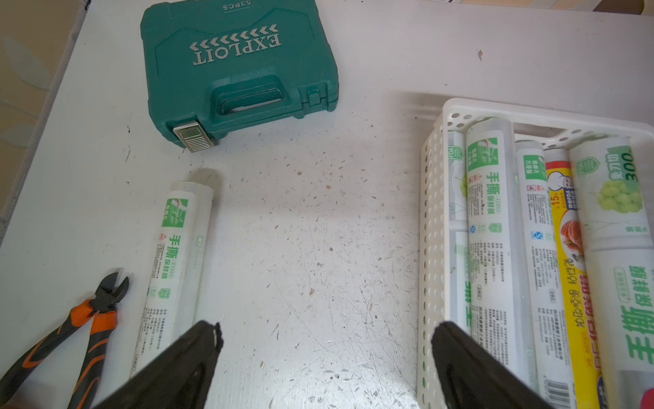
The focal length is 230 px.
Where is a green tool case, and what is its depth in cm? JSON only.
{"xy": [242, 64], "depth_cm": 29.7}
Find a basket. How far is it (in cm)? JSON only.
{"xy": [555, 128], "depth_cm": 28.3}
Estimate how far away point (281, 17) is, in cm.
31.6
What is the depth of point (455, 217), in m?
0.262
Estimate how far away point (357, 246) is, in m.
0.302
